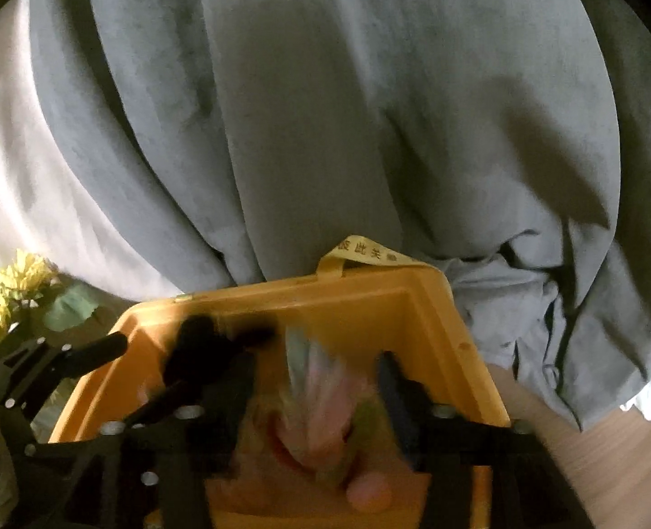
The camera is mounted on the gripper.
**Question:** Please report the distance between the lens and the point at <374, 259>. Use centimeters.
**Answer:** 20.4

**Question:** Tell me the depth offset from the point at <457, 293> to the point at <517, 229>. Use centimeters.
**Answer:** -5.6

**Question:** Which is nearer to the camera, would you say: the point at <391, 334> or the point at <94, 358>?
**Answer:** point at <94, 358>

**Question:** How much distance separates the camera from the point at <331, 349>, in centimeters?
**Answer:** 24.2

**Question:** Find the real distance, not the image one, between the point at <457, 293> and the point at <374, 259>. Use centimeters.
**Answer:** 13.7

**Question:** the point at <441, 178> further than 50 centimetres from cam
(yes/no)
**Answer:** no

